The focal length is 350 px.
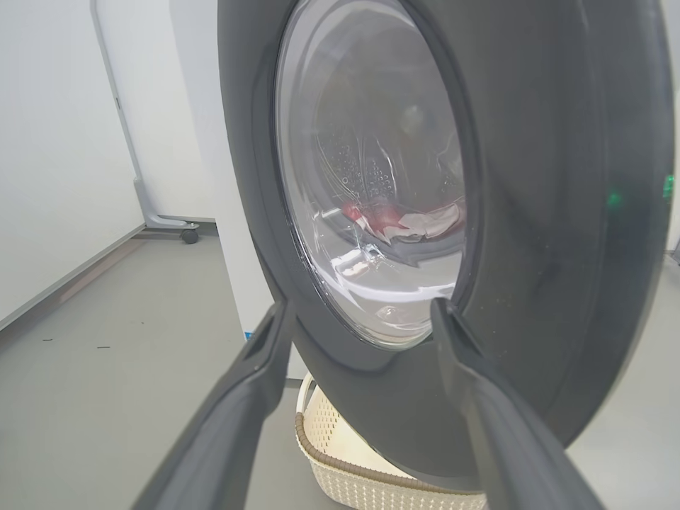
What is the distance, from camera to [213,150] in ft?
1.419

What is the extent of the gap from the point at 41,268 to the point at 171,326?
0.405 metres

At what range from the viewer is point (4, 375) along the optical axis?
1.992 ft

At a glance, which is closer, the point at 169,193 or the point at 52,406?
the point at 52,406

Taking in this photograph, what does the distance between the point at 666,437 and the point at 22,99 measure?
1.515 metres

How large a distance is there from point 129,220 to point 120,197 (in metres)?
0.079

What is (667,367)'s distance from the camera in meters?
0.770

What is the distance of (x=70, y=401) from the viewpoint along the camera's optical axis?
581mm

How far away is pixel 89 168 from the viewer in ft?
3.207

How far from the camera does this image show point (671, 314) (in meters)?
0.933

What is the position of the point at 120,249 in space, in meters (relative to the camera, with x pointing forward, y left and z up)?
(1.046, 0.643, 0.015)

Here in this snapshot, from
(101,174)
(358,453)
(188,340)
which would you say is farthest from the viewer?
(101,174)

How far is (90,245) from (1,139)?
332 millimetres

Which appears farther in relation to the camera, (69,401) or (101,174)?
(101,174)

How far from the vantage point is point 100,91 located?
97.9cm

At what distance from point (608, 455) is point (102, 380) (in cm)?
91.3

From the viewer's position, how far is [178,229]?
1.178 meters

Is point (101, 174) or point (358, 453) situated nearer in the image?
point (358, 453)

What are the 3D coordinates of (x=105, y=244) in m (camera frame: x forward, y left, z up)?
(1.053, 0.694, 0.030)

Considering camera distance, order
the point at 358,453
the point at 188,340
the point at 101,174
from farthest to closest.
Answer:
the point at 101,174, the point at 188,340, the point at 358,453

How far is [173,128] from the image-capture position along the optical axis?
105.2 centimetres

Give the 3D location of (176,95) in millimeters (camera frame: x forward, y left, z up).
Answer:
(1006, 456, 446)

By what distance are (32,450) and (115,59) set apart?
0.972 metres
